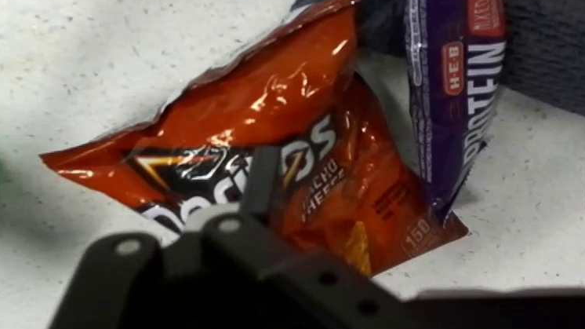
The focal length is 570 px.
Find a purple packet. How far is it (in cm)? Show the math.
Location: (454, 12)
Edge pixels: (406, 24), (505, 28)
Apparent span = √((505 - 406)² + (28 - 24)²) = 99 px
True span ≈ 3.3 cm
Distance = focal length × true span / apparent span = 570 × 3.3 / 99 = 19.0 cm
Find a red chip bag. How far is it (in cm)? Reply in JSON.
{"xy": [287, 97], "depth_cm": 19.6}
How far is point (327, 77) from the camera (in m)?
0.197
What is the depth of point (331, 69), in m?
0.197
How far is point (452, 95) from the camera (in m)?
0.208
